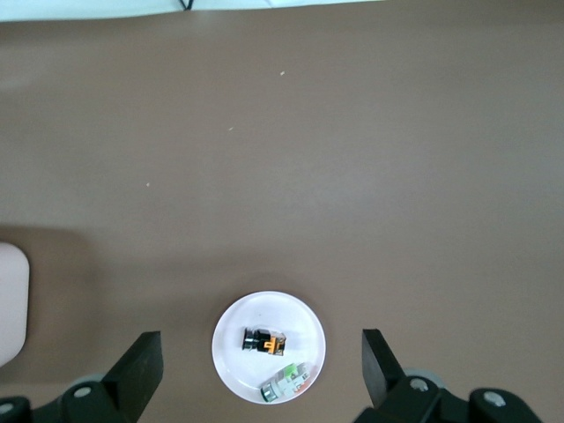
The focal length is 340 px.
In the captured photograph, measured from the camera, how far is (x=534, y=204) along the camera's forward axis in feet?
1.90

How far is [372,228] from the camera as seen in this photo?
22.60 inches

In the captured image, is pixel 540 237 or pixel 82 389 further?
pixel 540 237

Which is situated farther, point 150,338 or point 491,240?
point 491,240

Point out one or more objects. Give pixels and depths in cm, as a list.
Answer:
- plate (231, 318): 56.3 cm
- switch (284, 385): 53.5 cm

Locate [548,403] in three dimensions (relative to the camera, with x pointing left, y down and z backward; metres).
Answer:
(-0.447, 0.322, -0.574)

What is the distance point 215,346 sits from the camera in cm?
55.4

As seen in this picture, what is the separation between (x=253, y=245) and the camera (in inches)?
22.48

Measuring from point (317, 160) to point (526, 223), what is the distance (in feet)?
1.23

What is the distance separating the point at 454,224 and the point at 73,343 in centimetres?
67.0

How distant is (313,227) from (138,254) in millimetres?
295

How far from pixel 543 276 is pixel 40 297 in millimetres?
849

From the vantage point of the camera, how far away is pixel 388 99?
57.7 centimetres

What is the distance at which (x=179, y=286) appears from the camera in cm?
56.8

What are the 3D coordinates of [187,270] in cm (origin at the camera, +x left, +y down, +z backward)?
(16.1, 9.7, -56.8)

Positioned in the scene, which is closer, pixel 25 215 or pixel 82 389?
pixel 82 389

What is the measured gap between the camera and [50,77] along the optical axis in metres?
0.57

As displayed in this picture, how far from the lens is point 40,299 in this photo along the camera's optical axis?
56.3cm
